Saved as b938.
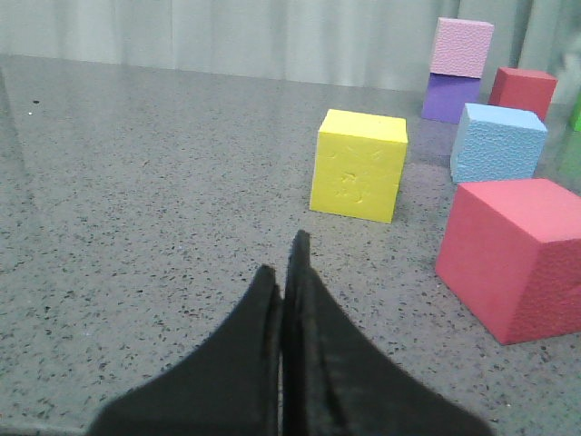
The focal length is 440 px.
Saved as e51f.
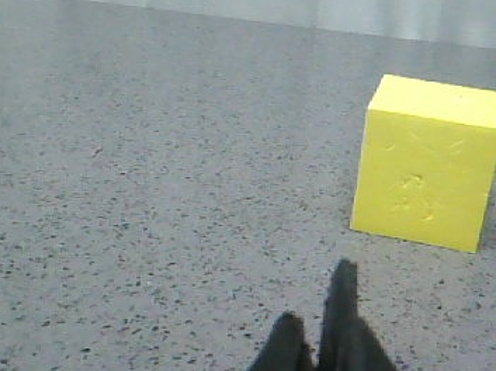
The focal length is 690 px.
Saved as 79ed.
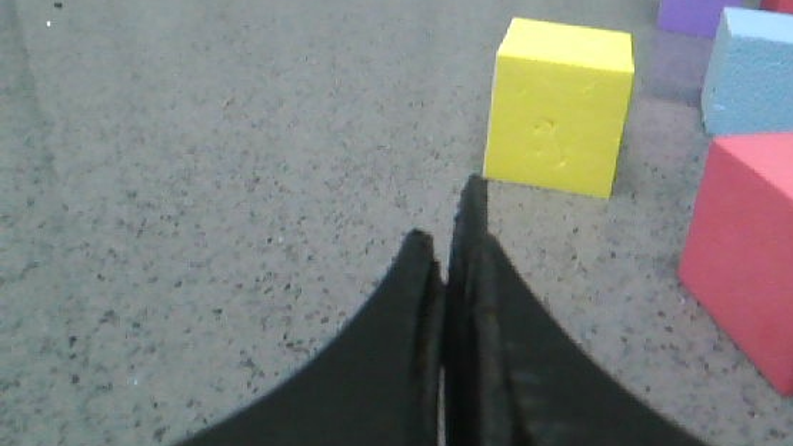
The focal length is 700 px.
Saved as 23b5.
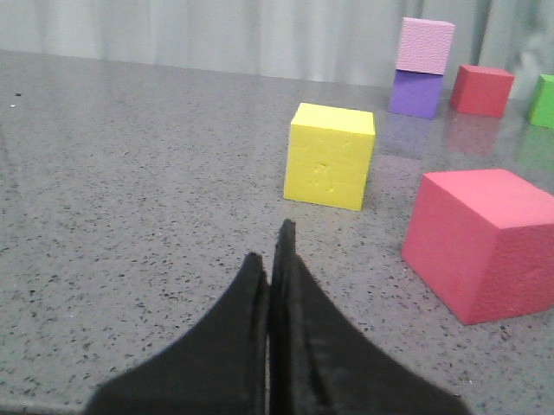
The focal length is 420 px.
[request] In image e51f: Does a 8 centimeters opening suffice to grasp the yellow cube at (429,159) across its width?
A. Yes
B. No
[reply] A
